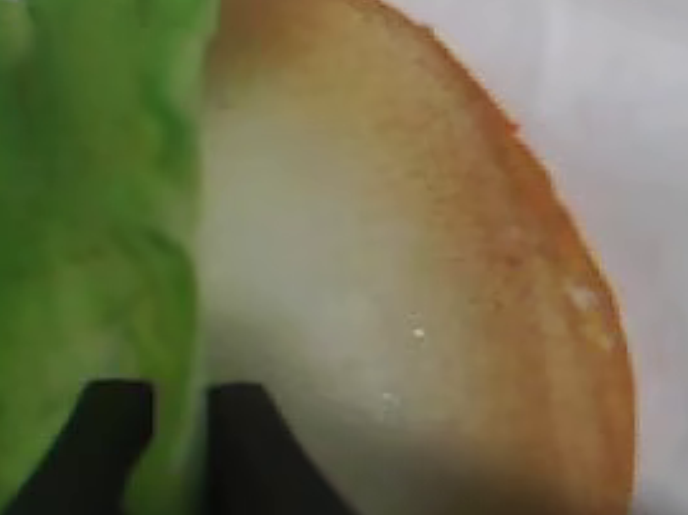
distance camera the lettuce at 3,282 about 6 in
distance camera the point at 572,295 about 5 in
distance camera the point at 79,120 about 6 in
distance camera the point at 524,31 about 6 in
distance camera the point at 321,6 about 5 in
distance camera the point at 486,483 about 6 in
